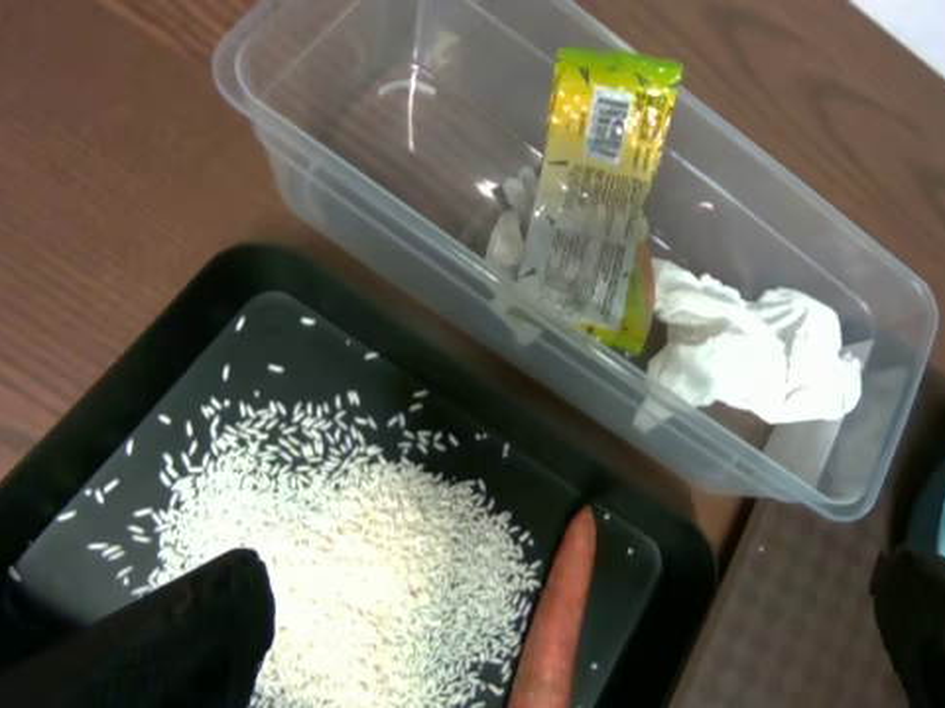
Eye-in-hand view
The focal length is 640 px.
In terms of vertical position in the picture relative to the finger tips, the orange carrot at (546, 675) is further down.
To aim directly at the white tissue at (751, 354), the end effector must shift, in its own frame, down.
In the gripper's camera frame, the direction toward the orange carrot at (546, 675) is down.
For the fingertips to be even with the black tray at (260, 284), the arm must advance 8in.
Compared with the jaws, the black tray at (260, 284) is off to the left.
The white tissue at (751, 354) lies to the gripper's right.
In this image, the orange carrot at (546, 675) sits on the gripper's left.
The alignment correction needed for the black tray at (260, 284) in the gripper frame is 6in left and 1in down.
